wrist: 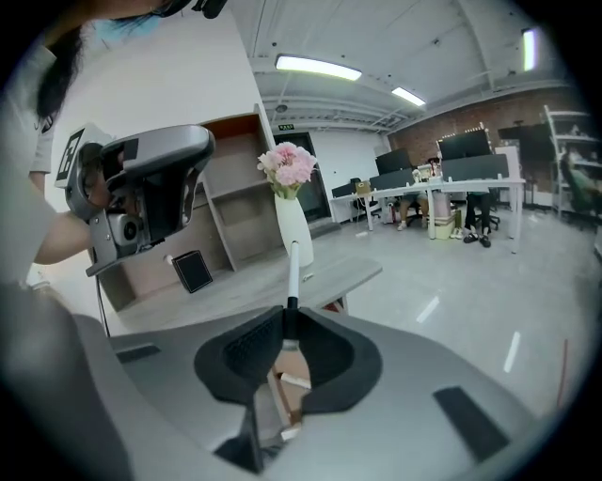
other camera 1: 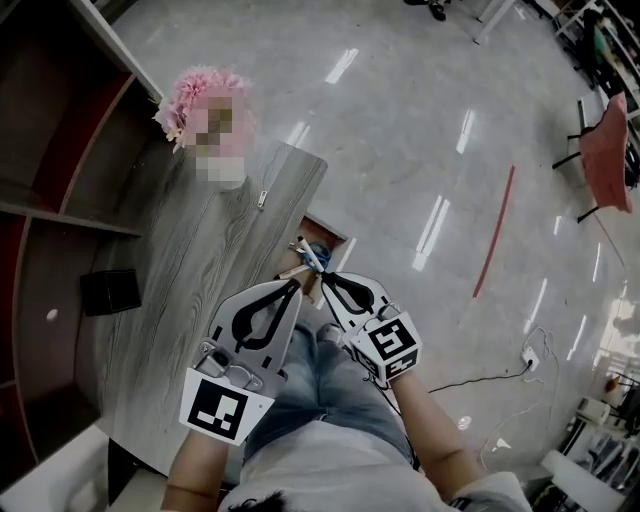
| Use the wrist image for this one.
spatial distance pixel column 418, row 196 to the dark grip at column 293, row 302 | 294.1 cm. |
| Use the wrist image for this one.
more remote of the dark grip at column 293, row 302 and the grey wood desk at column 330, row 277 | The grey wood desk. |
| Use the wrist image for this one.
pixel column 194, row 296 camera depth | 36.6 cm. |
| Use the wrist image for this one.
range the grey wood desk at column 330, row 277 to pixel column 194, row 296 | 40.4 cm. |
